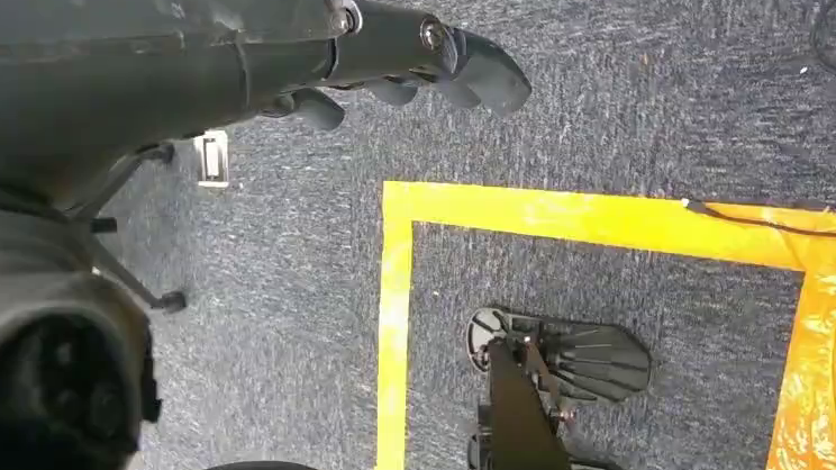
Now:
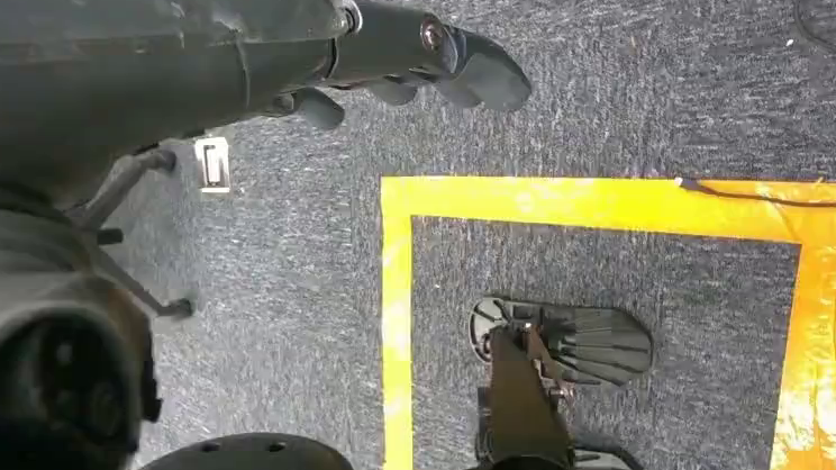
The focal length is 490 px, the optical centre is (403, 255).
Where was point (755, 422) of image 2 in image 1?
[749, 445]
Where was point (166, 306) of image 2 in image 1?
[160, 298]
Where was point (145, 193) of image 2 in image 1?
[141, 184]
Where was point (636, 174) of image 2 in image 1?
[642, 193]
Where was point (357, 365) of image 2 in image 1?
[352, 368]
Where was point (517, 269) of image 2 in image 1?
[518, 281]
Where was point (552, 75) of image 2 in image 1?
[561, 89]
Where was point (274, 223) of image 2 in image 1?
[272, 220]
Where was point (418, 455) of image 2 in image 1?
[410, 460]
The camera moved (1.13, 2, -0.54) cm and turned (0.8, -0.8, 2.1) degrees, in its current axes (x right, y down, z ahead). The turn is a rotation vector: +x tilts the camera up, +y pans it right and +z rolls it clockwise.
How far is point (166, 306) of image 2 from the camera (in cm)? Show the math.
Match in image 1: (160, 298)
Lens distortion: small
Corrected for the turn = (160, 298) rotated by (-0.8, 0.8, -2.1) degrees = (170, 313)
Parallax in y = 313 - 306 = 7 px, too small to triangulate
Estimated depth ~ 139.2 cm
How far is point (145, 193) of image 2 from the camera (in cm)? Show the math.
Match in image 1: (141, 184)
Lens distortion: small
Corrected for the turn = (141, 184) rotated by (-0.8, 0.8, -2.1) degrees = (148, 201)
Parallax in y = 201 - 193 = 8 px, too small to triangulate
Estimated depth ~ 141.2 cm
